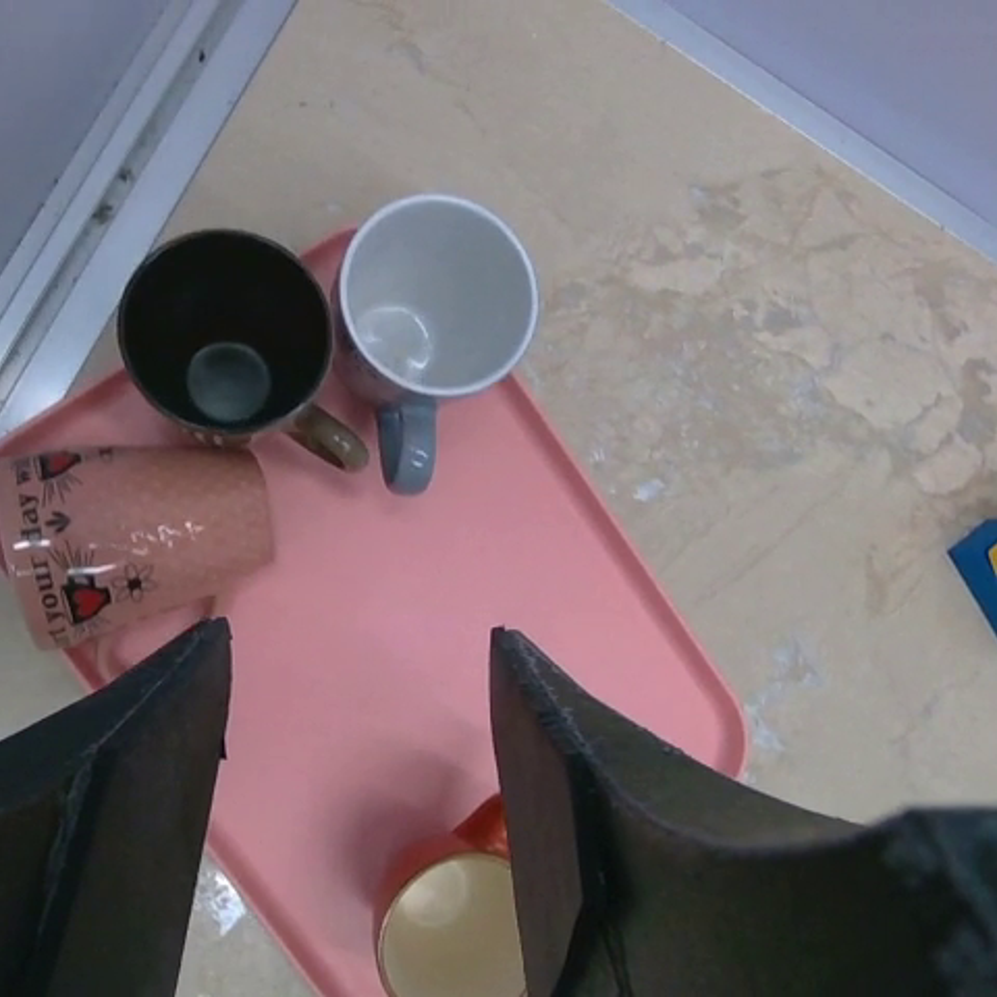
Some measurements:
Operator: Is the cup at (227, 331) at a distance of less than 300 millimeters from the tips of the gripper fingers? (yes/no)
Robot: yes
